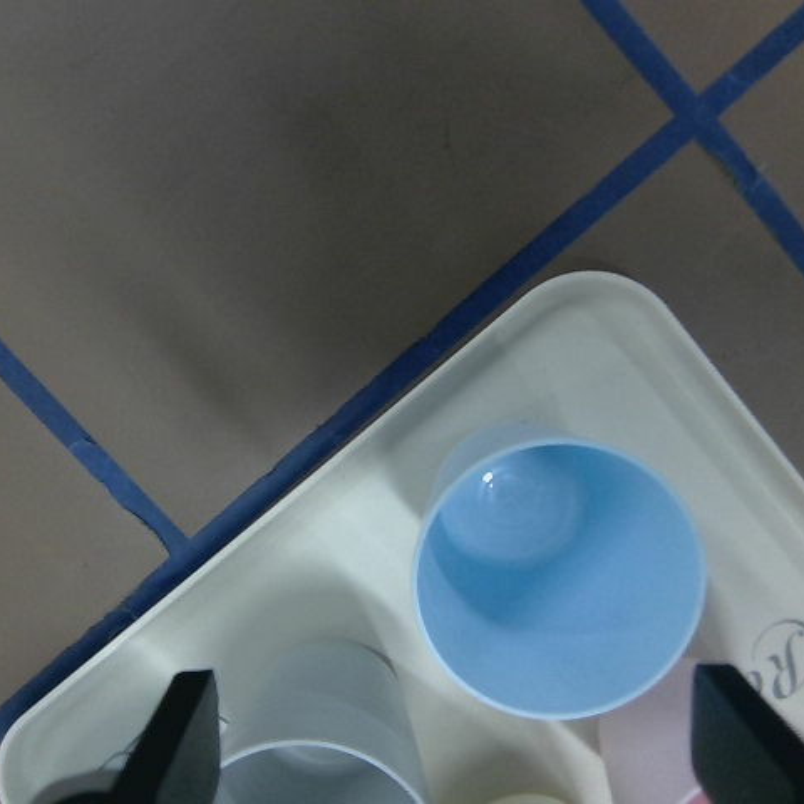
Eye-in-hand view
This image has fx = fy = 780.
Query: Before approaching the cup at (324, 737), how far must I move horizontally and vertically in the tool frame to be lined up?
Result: left by 0.031 m, then down by 0.040 m
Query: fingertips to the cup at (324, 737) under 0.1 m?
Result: yes
